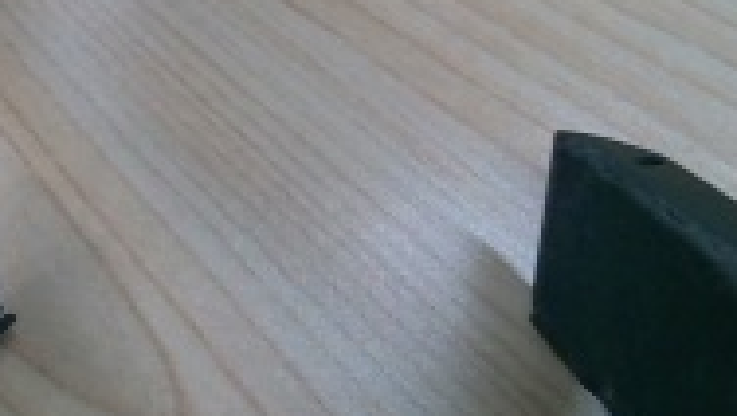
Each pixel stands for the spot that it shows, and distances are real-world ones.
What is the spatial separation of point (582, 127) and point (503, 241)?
0.072 ft

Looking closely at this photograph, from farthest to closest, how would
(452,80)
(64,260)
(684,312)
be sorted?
(452,80)
(64,260)
(684,312)

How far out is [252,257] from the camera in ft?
0.357

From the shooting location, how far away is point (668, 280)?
7.4 centimetres

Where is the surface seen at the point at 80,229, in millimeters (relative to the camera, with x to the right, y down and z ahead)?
(-37, 3, 106)

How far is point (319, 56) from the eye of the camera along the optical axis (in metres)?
0.124

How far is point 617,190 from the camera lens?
0.264ft

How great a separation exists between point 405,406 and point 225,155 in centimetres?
3.9

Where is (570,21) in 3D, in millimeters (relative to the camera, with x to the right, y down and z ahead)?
(29, -28, 134)

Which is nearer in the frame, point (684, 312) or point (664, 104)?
point (684, 312)

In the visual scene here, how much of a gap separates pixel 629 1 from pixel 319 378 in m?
0.076

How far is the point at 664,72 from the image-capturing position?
132 mm

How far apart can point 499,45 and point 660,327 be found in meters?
0.064

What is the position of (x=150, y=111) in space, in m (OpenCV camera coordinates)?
(-0.030, -0.013, 0.115)

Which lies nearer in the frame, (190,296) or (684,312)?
(684,312)

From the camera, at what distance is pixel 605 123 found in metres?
0.127

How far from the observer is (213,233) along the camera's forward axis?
109 millimetres

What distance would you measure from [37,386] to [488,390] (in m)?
0.053

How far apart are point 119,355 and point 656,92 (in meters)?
0.083

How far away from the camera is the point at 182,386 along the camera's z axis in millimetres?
100

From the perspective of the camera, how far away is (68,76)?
11.5 cm

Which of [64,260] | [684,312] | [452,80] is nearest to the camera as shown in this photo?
[684,312]

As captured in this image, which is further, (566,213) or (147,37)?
(147,37)
